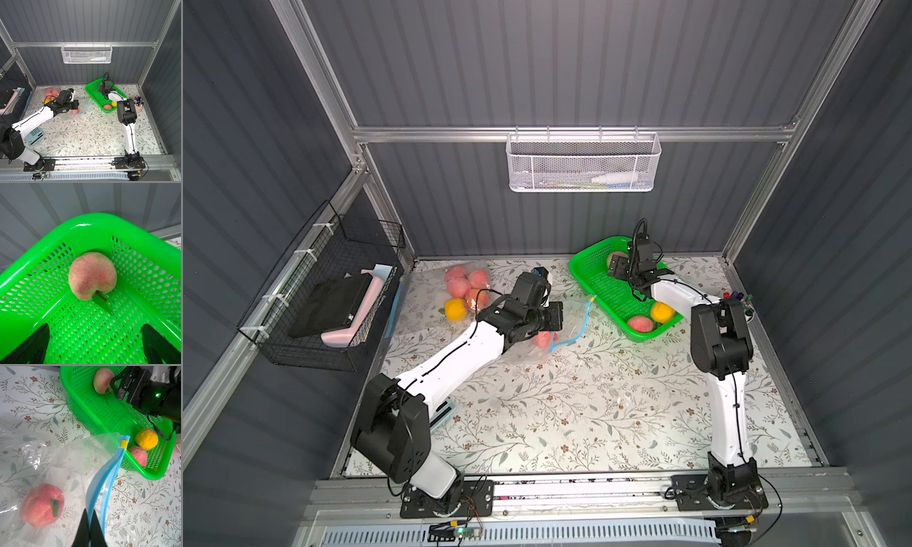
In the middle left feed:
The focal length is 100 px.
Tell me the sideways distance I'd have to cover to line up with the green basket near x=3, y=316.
Left: 13.5 cm
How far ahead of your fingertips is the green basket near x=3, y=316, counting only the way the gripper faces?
Roughly 4.0 cm
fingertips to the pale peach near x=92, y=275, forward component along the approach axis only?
Roughly 5.1 cm
